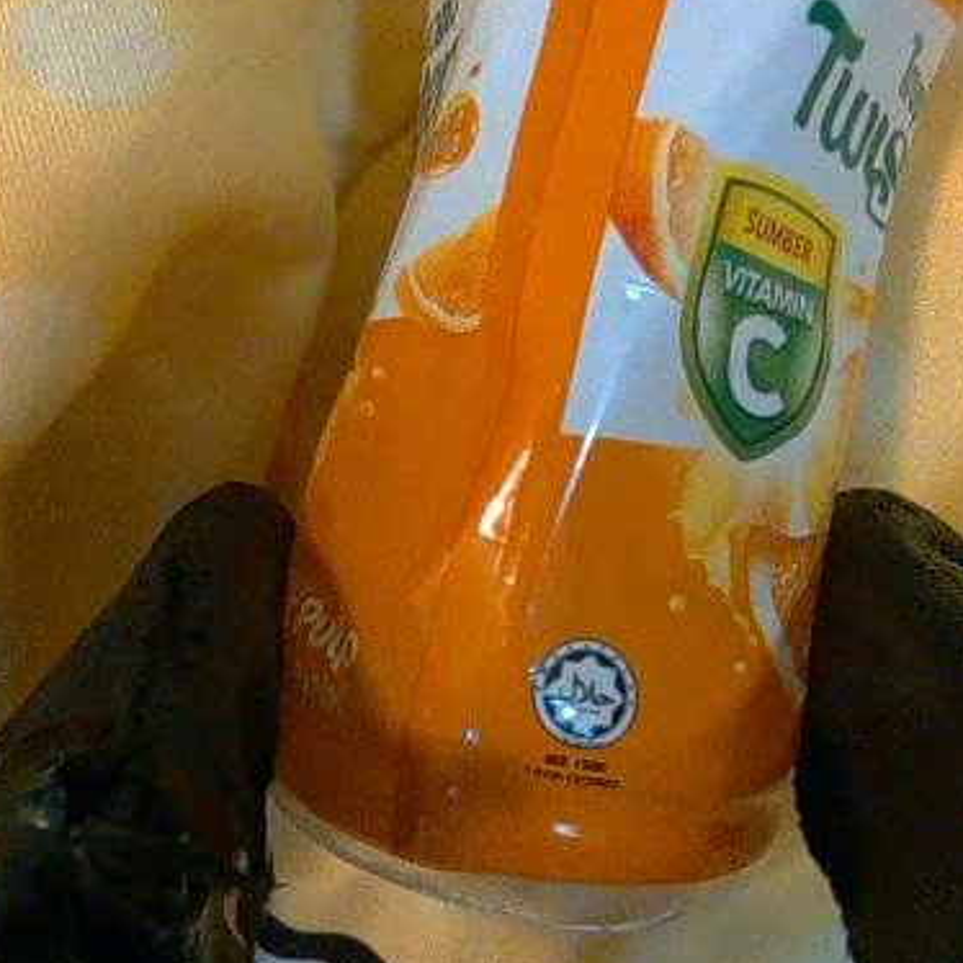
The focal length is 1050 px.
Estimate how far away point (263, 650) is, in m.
0.08
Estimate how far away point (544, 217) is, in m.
0.08
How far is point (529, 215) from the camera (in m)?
0.08
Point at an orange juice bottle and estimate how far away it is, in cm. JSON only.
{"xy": [590, 359], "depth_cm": 7.5}
